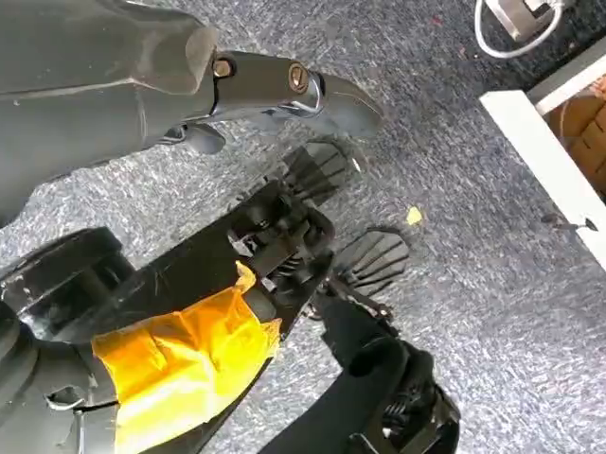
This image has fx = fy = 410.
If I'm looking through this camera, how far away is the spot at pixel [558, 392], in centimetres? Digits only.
78.5
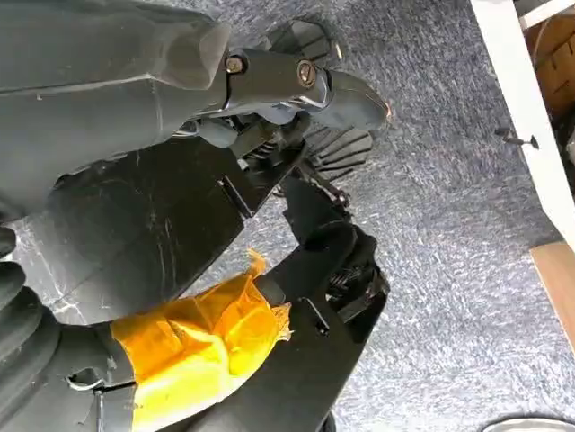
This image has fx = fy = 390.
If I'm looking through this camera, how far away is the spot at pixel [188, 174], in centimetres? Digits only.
24.8
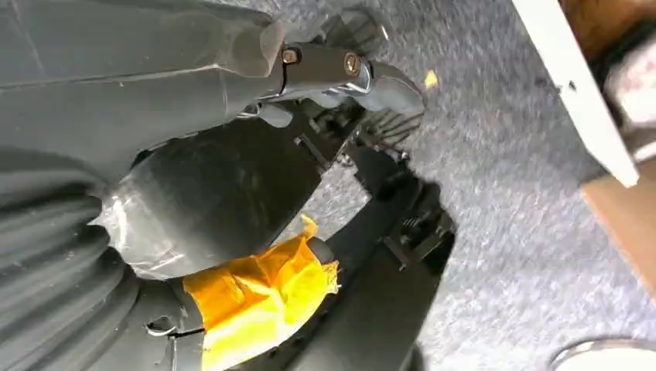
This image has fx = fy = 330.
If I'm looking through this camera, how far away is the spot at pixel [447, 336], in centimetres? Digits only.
115.6
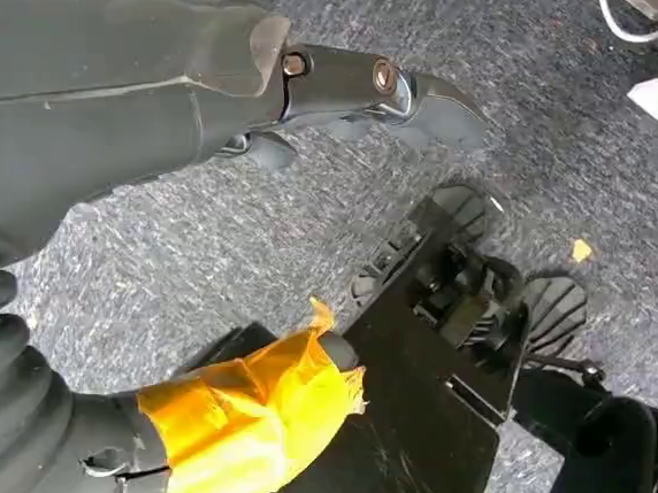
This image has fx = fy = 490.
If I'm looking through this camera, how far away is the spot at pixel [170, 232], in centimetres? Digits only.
85.6
